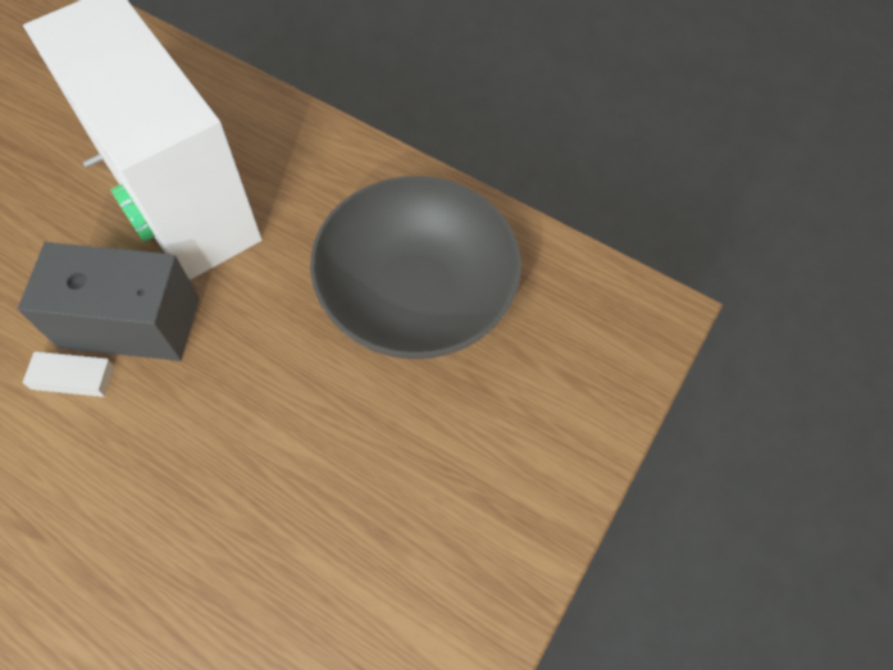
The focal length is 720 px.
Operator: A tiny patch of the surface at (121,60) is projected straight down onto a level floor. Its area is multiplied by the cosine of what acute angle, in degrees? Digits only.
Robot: 0
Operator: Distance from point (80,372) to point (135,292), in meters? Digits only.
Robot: 0.085
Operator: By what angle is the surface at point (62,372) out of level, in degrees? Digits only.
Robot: 0
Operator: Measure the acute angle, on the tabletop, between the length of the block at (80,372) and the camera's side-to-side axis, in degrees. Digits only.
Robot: 5
